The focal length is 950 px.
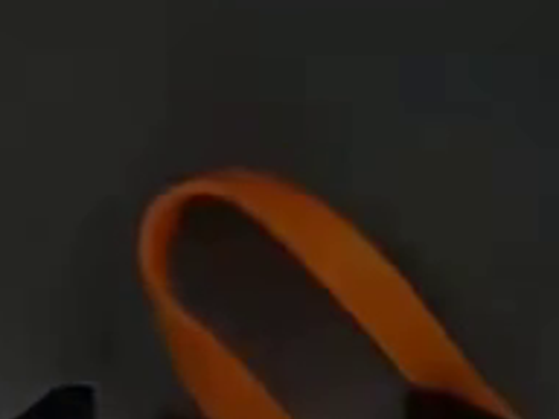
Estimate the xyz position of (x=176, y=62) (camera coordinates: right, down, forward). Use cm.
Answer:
(-1.1, -1.5, 9.7)

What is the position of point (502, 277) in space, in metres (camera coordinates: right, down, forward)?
(0.024, 0.008, 0.106)

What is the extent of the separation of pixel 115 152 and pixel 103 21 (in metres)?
0.014

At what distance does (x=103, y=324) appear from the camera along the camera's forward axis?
111mm

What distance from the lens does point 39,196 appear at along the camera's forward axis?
0.104m

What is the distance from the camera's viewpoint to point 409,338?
4.27 inches

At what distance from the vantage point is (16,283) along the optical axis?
10.9 centimetres

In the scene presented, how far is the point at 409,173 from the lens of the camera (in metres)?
0.101

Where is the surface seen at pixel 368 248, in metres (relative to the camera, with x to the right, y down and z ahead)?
(0.009, 0.004, 0.104)

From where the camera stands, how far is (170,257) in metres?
0.107

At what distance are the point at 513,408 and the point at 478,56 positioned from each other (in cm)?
4.4

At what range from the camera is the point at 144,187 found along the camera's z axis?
0.337 feet

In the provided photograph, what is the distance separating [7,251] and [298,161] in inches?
1.39

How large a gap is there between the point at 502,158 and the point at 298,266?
0.080 ft

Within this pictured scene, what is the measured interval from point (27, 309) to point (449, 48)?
0.056 meters

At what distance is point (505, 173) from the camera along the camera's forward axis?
0.331 feet

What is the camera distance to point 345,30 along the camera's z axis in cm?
9.5

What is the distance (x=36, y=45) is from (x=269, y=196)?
2.9 cm
